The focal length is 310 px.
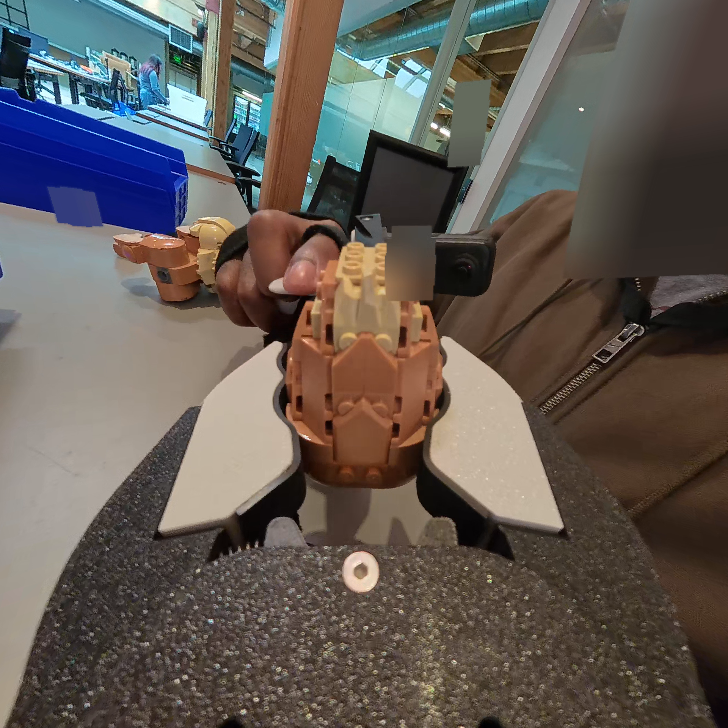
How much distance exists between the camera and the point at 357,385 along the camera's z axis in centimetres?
7.7

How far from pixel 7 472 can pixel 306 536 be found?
0.149 m

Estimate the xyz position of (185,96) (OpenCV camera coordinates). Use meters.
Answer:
(-2.771, -4.146, 4.734)

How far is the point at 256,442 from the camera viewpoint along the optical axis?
7.8cm

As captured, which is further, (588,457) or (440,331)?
(440,331)

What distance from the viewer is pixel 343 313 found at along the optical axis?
0.072 metres

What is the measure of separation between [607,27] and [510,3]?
1767 mm

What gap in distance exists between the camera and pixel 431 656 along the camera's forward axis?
0.135 ft

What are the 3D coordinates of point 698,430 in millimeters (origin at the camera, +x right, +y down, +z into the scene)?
(187, 37, 171)

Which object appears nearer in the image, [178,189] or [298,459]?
[298,459]

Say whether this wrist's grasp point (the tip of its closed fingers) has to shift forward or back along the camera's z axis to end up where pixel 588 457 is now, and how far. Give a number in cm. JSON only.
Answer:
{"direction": "forward", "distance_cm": 5.4}

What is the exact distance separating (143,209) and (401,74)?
3.768m

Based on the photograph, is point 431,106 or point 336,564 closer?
point 336,564

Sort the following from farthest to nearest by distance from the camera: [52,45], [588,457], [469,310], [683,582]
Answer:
[52,45], [469,310], [588,457], [683,582]

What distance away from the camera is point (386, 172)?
2.410ft

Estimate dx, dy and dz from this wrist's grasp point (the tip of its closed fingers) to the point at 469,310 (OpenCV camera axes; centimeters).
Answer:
(11.7, -4.9, 19.1)

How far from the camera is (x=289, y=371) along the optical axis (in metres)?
0.092

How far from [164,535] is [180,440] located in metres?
0.026

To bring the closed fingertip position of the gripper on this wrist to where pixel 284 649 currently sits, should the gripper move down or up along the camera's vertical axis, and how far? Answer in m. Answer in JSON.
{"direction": "down", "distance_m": 0.049}

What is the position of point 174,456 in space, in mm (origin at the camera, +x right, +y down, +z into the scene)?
(-46, 22, 74)

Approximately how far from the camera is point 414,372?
0.078 metres

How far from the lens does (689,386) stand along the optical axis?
18.4 centimetres

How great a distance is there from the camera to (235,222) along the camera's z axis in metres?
0.896

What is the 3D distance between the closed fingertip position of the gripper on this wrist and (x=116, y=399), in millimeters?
174

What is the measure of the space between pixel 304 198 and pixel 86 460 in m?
4.229

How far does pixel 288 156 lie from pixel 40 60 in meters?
5.267

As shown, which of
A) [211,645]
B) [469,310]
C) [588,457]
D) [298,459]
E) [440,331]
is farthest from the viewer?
[440,331]
